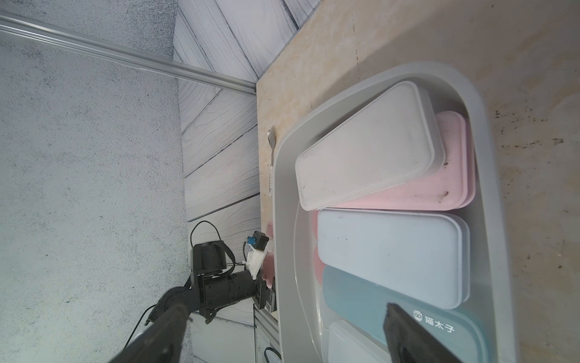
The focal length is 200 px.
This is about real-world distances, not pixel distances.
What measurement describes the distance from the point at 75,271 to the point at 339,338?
0.621 metres

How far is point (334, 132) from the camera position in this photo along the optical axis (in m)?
0.277

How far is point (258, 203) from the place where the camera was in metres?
0.730

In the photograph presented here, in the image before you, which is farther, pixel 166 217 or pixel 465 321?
pixel 166 217

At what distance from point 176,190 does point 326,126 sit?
0.498 metres

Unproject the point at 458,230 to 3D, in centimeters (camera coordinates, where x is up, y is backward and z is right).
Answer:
(-3.5, -19.4, 16.5)

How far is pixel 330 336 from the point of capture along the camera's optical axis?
373 millimetres

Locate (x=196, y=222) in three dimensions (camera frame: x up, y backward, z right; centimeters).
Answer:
(-9.1, -64.1, -28.4)

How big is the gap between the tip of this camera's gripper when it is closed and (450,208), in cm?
18.9

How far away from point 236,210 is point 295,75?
1.397ft

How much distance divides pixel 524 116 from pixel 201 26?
61.2 centimetres

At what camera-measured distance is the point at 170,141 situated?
613 millimetres

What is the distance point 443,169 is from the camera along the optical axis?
0.645 feet

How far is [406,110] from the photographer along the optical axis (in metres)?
0.196

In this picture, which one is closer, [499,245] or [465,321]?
[499,245]

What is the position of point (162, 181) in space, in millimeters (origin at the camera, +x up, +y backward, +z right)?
(27, -601, -366)

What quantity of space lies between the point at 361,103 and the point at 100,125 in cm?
64.2

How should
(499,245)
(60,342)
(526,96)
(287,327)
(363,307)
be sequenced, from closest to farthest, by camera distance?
(499,245) → (526,96) → (363,307) → (287,327) → (60,342)

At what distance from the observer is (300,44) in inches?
18.87

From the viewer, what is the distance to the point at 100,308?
0.513m

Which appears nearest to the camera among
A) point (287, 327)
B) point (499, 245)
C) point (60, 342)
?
point (499, 245)

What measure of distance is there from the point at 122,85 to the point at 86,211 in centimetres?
32.6

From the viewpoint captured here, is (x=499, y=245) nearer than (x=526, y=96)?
Yes

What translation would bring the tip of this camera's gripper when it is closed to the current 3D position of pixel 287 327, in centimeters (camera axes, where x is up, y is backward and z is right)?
(-20.7, -31.7, 0.2)

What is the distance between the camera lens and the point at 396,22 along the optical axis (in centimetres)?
28.8

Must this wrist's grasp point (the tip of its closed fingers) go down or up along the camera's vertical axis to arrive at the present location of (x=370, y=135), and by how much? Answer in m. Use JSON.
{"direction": "up", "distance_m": 0.109}

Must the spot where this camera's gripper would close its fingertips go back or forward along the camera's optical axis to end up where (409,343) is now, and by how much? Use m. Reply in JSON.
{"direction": "back", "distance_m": 0.020}
